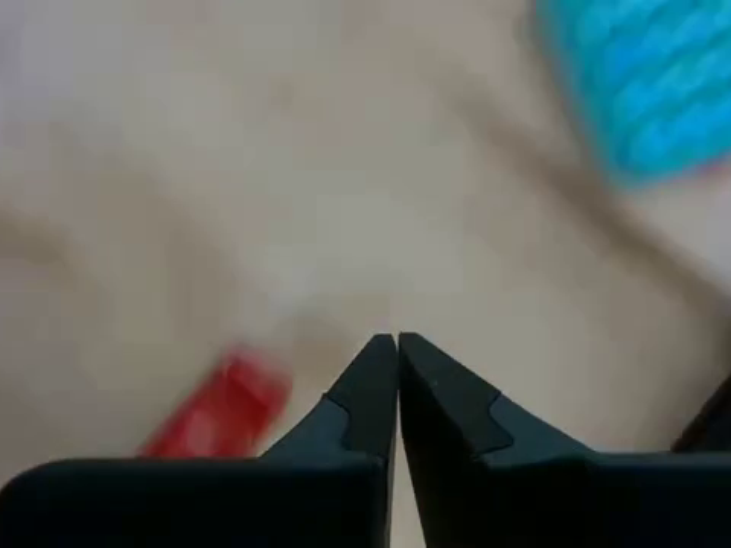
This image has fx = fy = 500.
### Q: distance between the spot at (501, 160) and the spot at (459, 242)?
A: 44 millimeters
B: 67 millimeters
A: 44 millimeters

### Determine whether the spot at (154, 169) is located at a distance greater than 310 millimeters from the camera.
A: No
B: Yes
A: No

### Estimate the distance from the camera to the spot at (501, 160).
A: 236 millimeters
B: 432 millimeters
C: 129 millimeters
A: 236 millimeters

